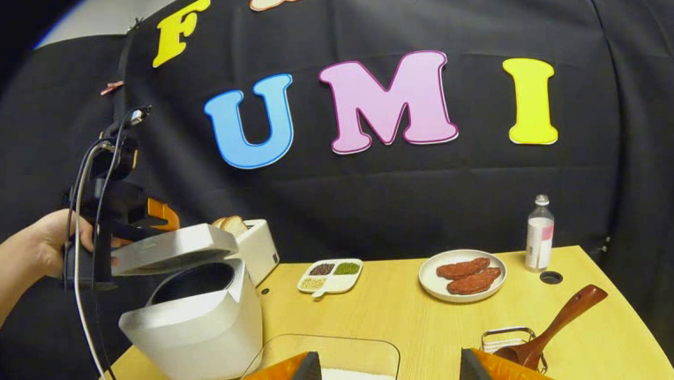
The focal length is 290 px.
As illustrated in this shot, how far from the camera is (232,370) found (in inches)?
13.93

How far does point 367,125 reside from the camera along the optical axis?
781 mm

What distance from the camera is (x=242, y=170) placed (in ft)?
2.954

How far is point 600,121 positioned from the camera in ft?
1.893

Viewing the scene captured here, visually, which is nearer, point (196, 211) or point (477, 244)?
point (477, 244)

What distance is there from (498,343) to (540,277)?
0.808 feet

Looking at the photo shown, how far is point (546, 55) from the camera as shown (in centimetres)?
59.1

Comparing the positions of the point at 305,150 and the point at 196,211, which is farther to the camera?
the point at 196,211

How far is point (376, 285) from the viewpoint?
24.41 inches

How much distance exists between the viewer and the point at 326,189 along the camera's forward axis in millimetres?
851

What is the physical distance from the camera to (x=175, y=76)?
0.817m

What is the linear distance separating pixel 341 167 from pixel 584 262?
0.718 meters

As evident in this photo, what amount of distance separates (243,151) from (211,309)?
0.637 meters

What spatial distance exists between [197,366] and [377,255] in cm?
65.0

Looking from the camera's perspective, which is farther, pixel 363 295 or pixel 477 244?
pixel 477 244

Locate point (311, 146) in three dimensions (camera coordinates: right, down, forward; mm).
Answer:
(-76, -147, 831)

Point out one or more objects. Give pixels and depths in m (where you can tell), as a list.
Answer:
- desk [438, 322]: 0.438 m
- wire chopstick holder [505, 342]
- dark inner pot [190, 282]

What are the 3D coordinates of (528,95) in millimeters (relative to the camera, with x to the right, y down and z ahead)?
(523, -338, 638)
